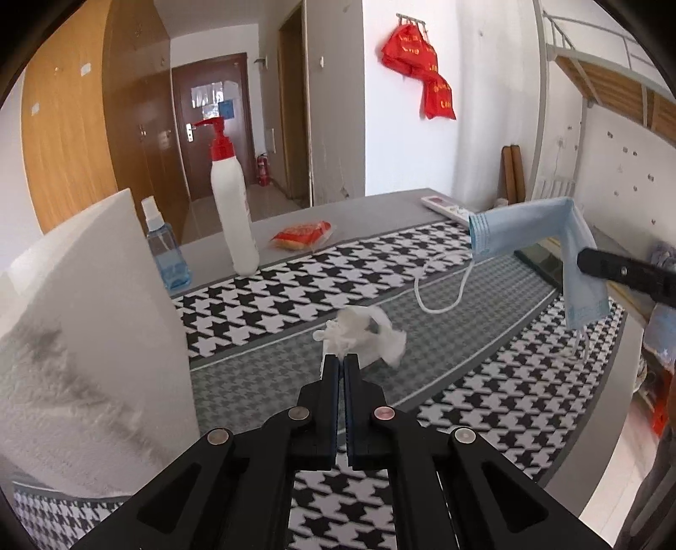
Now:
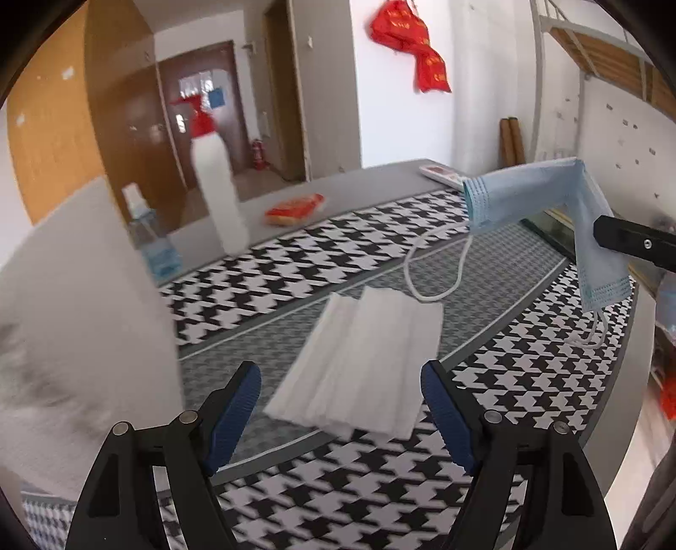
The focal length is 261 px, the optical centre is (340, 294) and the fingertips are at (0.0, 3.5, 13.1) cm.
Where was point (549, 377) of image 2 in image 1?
[532, 400]
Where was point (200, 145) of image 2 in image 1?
[218, 169]
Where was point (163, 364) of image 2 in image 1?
[178, 374]
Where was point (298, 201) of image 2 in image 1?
[306, 227]
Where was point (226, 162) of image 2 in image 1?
[242, 187]
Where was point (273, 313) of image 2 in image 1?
[281, 333]
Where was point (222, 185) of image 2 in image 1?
[238, 209]
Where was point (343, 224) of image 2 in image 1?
[348, 252]
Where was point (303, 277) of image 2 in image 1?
[310, 301]
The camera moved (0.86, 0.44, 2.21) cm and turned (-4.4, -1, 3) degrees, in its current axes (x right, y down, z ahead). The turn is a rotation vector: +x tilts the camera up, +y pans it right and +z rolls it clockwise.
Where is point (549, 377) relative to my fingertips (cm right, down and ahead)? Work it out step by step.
In image 1: (532, 400)
Lens distortion: too large to triangulate
Depth by eye ~ 14.7 cm
Right of the camera ~ 16.5 cm
Down from the camera ~ 6.5 cm
Offset = (right, down, depth) - fingertips = (16.5, 6.5, 14.7) - (0.0, 3.5, 13.1) = (16.5, 3.0, 1.6) cm
Between the fingers? no
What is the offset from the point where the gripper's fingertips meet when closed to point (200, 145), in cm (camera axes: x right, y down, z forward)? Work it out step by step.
In image 1: (218, 169)
Lens distortion: too large to triangulate
Depth by eye ~ 20.7 cm
Right of the camera ~ -14.4 cm
Down from the camera ~ -15.3 cm
Offset = (right, down, depth) - fingertips = (-14.4, -15.3, 20.7) - (0.0, 3.5, 13.1) = (-14.4, -18.8, 7.6) cm
Between the fingers? no
